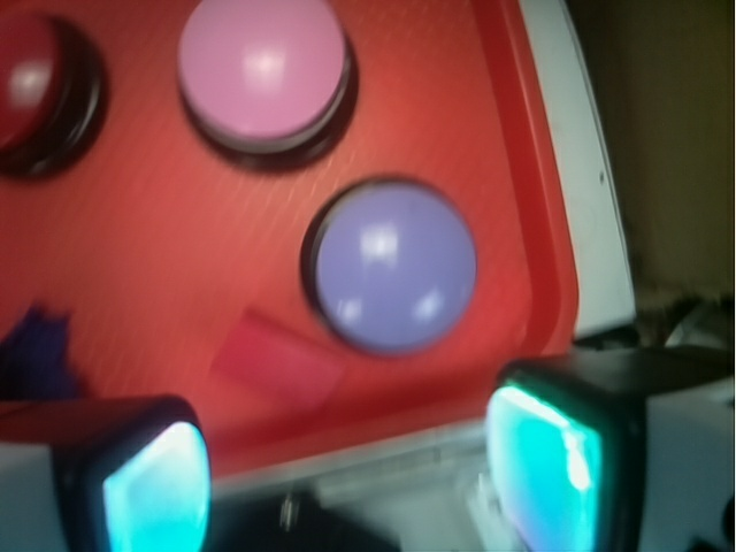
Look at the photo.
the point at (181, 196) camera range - 18.8 cm
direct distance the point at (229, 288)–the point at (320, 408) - 7.8 cm
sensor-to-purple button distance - 16.0 cm
